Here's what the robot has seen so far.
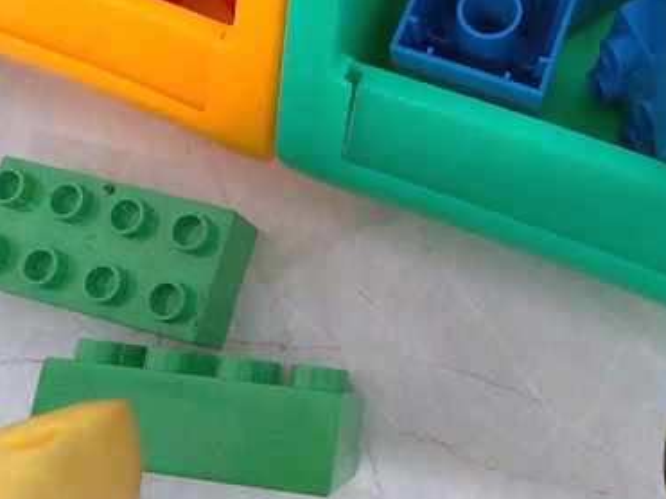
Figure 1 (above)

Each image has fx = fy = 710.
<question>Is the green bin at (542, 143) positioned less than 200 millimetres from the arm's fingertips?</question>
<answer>yes</answer>
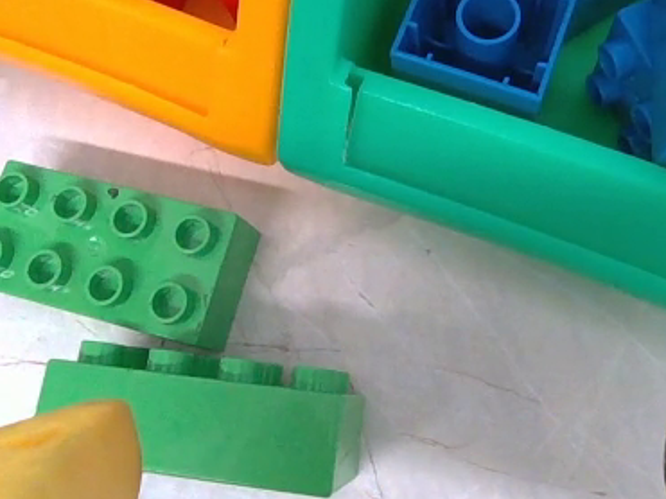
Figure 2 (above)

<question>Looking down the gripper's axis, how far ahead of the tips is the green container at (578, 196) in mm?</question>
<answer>That'd be 52 millimetres.</answer>
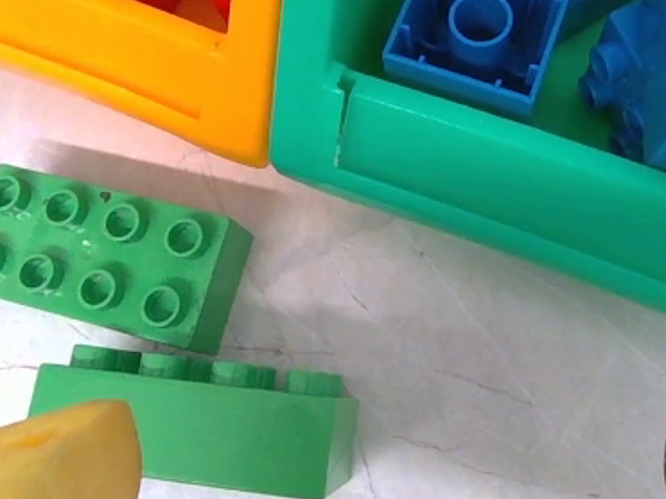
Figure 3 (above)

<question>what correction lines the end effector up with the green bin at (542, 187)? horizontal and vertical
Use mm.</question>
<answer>You'd go 28 millimetres to the right and 9 millimetres up.</answer>
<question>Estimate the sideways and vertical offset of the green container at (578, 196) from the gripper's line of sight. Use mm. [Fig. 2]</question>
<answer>34 millimetres to the right and 8 millimetres up, then it's aligned.</answer>
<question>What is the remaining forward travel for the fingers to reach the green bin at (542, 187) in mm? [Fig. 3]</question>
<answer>About 53 millimetres, forward only.</answer>
